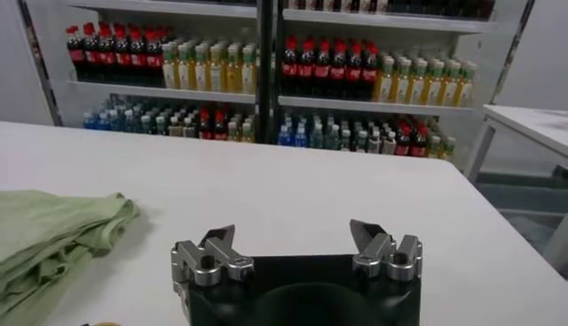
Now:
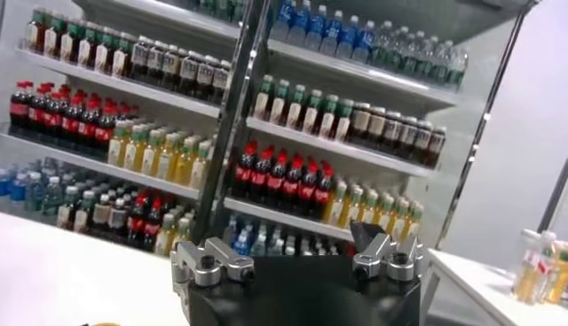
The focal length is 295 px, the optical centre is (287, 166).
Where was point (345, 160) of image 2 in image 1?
[389, 32]
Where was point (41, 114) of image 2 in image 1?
[97, 55]
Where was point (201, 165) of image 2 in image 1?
[249, 70]
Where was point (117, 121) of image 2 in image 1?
[162, 45]
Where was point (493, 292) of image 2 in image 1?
[554, 130]
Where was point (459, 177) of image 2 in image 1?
[518, 22]
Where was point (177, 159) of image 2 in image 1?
[225, 69]
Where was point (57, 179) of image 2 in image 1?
[130, 112]
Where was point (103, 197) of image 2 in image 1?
[173, 119]
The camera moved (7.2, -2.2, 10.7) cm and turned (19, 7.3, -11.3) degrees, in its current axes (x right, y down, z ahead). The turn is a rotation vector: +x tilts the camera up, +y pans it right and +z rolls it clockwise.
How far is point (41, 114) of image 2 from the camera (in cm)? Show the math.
Same point in image 1: (97, 55)
Lens distortion: small
Corrected for the turn = (97, 55) rotated by (-19, -7.3, 11.3) degrees = (76, 114)
Disparity in x = 76 − 41 = 35 px
Pixels from centre = 76 − 287 = -211 px
Depth = (focal length × move right − pixels from centre × move ahead) ÷ disparity = (295 × 7.2 − (-211) × 10.7) ÷ 35 = (2124 − (-2257.7)) ÷ 35 = 4381.7 ÷ 35 = 125.2 cm
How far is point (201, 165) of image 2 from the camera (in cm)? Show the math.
Same point in image 1: (249, 70)
Lens distortion: small
Corrected for the turn = (249, 70) rotated by (-19, -7.3, 11.3) degrees = (223, 161)
Disparity in x = 223 − 201 = 22 px
Pixels from centre = 223 − 287 = -64 px
Depth = (focal length × move right − pixels from centre × move ahead) ÷ disparity = (295 × 7.2 − (-64) × 10.7) ÷ 22 = (2124 − (-684.8)) ÷ 22 = 2808.8 ÷ 22 = 127.7 cm
